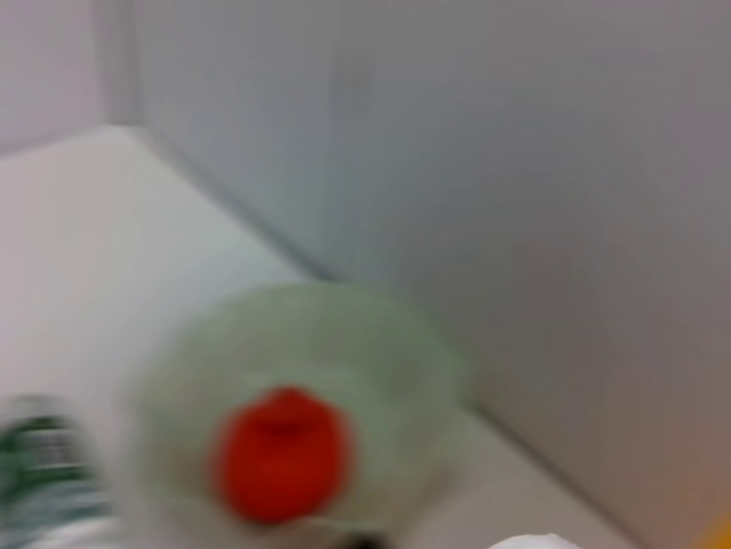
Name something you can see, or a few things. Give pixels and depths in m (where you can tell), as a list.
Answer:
- plate (377, 344): 0.493 m
- orange (282, 452): 0.415 m
- ball (537, 540)

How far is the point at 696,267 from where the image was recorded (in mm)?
330

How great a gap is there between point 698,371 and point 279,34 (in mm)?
343

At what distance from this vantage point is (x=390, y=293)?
20.18 inches

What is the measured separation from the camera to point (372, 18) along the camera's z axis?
1.369 ft

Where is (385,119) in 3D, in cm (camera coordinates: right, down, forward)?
(0.8, -10.0, 44.3)

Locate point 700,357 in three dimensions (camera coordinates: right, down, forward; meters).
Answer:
(0.163, 0.040, 0.347)

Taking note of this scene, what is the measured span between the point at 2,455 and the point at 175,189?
372mm

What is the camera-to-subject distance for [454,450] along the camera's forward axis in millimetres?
482

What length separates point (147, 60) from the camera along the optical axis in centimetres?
63.8

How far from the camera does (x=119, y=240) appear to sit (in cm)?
64.1

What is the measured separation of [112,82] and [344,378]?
1.367 ft

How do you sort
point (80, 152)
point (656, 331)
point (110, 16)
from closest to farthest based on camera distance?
point (656, 331) → point (110, 16) → point (80, 152)

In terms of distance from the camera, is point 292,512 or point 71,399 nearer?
point 292,512

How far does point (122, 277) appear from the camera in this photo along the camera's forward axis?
1.973 feet

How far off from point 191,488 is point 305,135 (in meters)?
0.256

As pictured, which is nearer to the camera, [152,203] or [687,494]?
[687,494]

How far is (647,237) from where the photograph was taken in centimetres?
34.2
